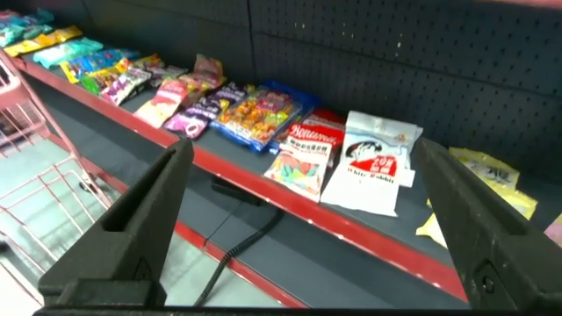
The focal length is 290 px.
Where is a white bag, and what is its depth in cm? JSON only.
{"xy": [373, 162], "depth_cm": 56.8}
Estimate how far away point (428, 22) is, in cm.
53.2
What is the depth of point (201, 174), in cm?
114.2
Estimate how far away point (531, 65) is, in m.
0.49
